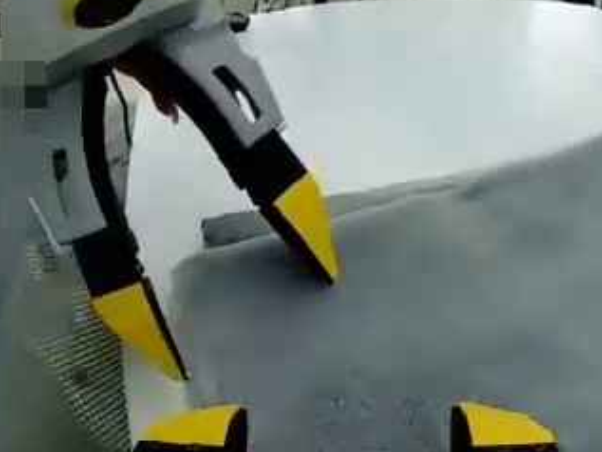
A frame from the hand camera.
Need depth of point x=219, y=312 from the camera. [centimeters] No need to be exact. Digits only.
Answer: 18
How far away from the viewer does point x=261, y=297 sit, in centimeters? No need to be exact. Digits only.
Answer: 18
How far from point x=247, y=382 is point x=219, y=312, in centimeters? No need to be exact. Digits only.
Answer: 4
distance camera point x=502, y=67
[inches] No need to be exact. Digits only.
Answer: 16
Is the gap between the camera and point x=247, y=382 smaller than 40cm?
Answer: Yes
